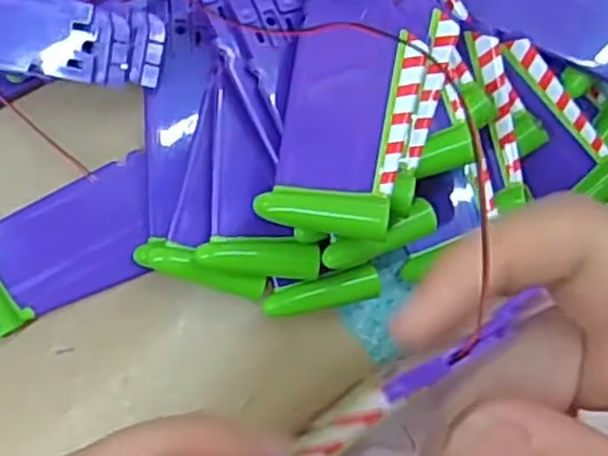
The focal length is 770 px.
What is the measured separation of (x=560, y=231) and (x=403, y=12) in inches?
4.27

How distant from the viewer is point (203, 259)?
0.774 ft

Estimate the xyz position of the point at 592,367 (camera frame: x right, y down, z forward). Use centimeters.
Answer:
(6.1, 2.9, 16.1)

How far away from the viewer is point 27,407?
26.0 cm

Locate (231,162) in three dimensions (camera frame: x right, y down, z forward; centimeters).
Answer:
(-2.3, -2.1, 23.9)

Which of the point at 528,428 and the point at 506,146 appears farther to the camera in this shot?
the point at 506,146

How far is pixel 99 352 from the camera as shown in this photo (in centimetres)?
26.1

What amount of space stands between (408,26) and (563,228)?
104 millimetres

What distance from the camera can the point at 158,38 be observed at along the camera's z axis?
0.246 meters

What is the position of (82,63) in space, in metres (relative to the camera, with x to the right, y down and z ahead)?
(-0.069, -0.051, 0.238)

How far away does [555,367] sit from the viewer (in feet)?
0.533

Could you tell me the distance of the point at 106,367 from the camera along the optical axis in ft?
0.858

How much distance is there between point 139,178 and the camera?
0.258 metres

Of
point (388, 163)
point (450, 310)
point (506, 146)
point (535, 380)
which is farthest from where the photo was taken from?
point (506, 146)

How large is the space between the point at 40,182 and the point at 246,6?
0.297 ft

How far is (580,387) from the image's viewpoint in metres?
0.163

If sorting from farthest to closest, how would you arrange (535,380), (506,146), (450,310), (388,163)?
(506,146) → (388,163) → (535,380) → (450,310)

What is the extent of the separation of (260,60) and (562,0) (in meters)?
0.106

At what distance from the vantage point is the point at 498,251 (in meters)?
0.144

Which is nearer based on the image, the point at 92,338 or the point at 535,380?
the point at 535,380

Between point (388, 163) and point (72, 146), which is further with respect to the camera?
point (72, 146)

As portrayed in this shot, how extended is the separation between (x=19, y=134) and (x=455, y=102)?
144 millimetres

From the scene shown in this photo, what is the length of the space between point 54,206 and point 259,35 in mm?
89
